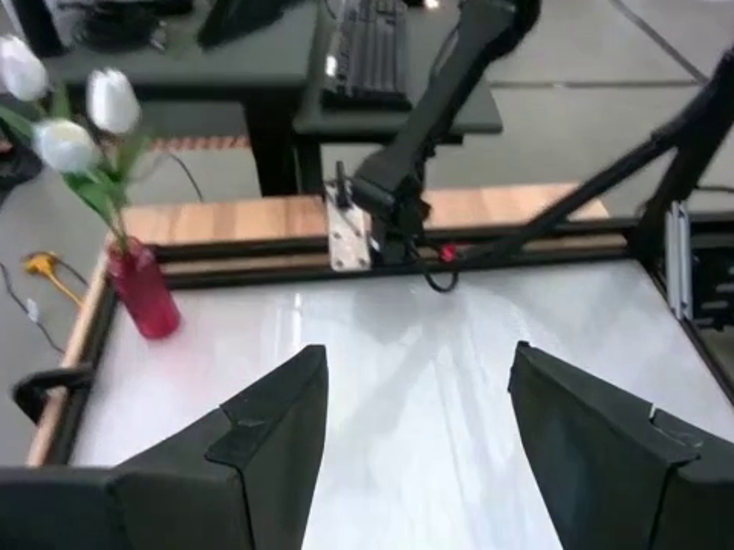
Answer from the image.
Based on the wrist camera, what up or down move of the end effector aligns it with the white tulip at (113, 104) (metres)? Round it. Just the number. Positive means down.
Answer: -0.05
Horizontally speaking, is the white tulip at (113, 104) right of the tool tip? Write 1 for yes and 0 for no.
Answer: 0
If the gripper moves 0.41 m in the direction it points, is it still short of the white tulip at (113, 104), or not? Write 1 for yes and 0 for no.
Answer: 0
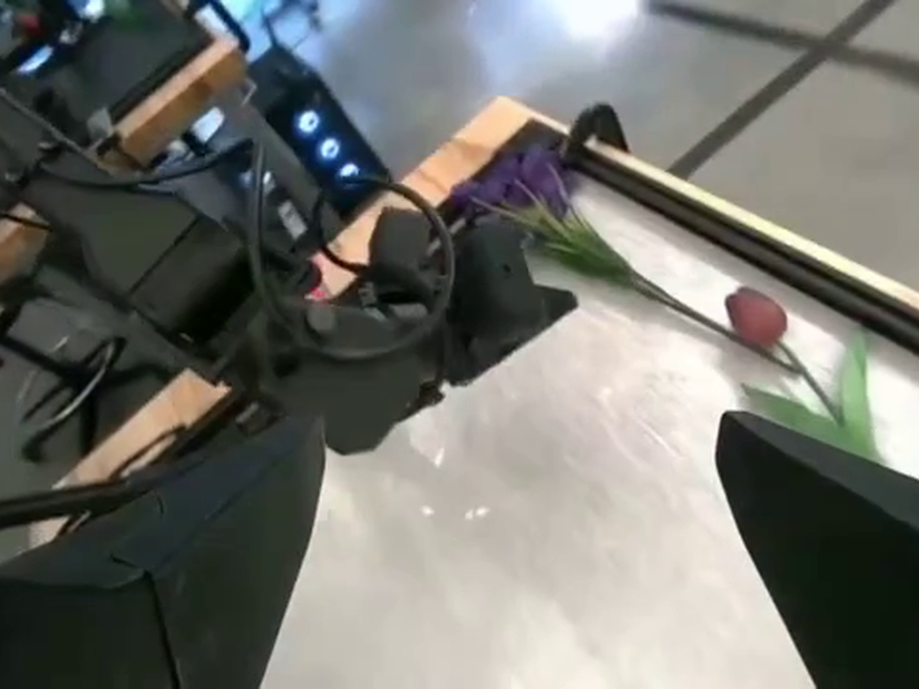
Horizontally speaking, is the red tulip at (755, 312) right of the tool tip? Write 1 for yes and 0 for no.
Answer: 1
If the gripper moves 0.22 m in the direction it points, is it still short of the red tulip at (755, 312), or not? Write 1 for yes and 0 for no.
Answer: 1
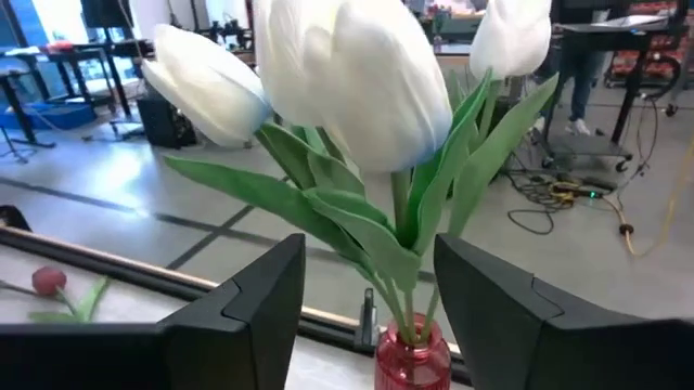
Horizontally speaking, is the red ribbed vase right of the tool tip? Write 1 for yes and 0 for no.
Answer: 1
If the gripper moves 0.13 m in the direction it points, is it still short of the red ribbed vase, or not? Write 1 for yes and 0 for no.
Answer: 0
